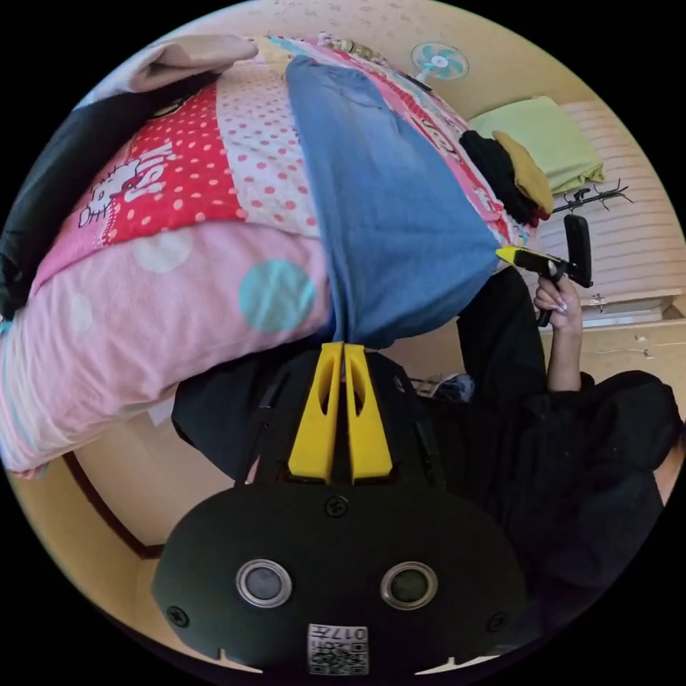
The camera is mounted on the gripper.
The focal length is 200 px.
point column 271, row 373 or point column 191, row 298 farther away = point column 271, row 373
point column 177, row 422 camera depth (mm) = 173
viewer distance to point column 267, row 301 (mm) = 169
sensor-to-point column 289, row 251 distance (mm) = 167
range to point column 219, row 461 (mm) = 172
